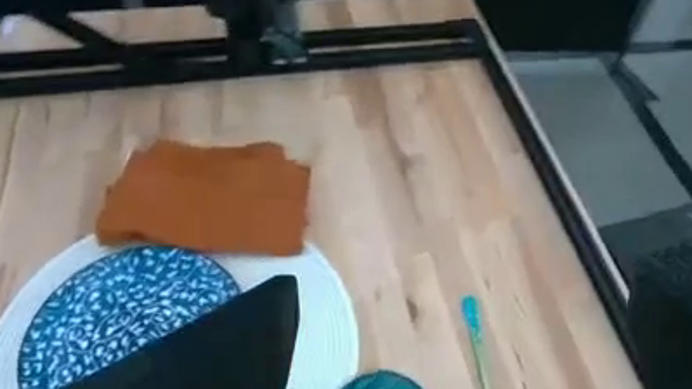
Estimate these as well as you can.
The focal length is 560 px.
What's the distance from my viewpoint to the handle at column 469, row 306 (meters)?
0.641 meters
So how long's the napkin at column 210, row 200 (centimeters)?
23.5 centimeters
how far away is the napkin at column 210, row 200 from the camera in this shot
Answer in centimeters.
69.1 centimeters
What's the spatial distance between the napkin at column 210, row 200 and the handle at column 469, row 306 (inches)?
13.3 inches
